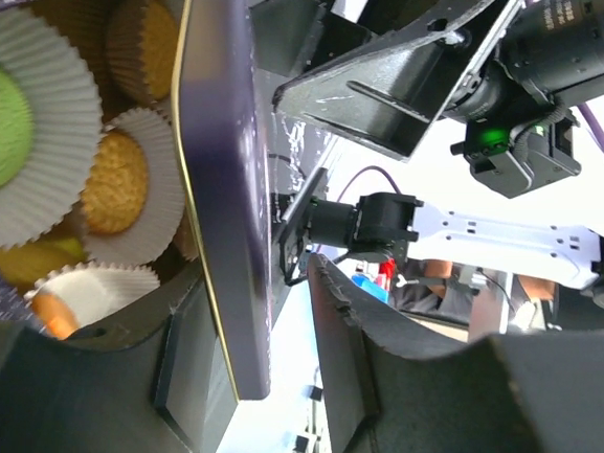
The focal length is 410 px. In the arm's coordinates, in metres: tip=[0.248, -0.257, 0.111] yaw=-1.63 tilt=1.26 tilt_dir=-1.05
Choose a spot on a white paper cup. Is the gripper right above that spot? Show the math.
White paper cup: at (9, 216)
Where the gripper would land: (72, 224)
Gap right in the picture ≈ -0.022 m
Gap up in the picture ≈ 0.010 m
Picture right, in the arm's axes = (cos(yaw), sin(yaw)) = (cos(-1.63), sin(-1.63)) = (-0.059, -0.998)
Picture up, in the arm's axes = (-sin(yaw), cos(yaw)) = (0.998, -0.059)
Move = gap right × picture right + gap up × picture up = -0.022 × (-0.059, -0.998) + 0.010 × (0.998, -0.059) = (0.011, 0.021) m
Target = tip + move = (0.248, -0.257) + (0.011, 0.021) = (0.259, -0.236) m
Distance to move = √(0.011² + 0.021²) = 0.024 m
Lined up (within 0.02 m)? 0.024 ≥ 0.02, so no
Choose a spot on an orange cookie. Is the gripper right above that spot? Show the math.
Orange cookie: at (116, 187)
Where the gripper would land: (72, 224)
Gap right in the picture ≈ 0.024 m
Gap up in the picture ≈ 0.011 m
Picture right, in the arm's axes = (cos(yaw), sin(yaw)) = (cos(-1.63), sin(-1.63)) = (-0.059, -0.998)
Picture up, in the arm's axes = (-sin(yaw), cos(yaw)) = (0.998, -0.059)
Move = gap right × picture right + gap up × picture up = 0.024 × (-0.059, -0.998) + 0.011 × (0.998, -0.059) = (0.010, -0.025) m
Target = tip + move = (0.248, -0.257) + (0.010, -0.025) = (0.258, -0.282) m
Distance to move = √(0.010² + (-0.025)²) = 0.027 m
Lined up (within 0.02 m)? 0.027 ≥ 0.02, so no
